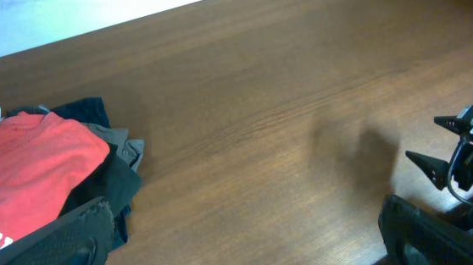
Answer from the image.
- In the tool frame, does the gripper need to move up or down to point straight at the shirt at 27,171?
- Down
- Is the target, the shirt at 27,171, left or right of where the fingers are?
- Left
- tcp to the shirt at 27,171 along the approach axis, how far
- 0.231 metres
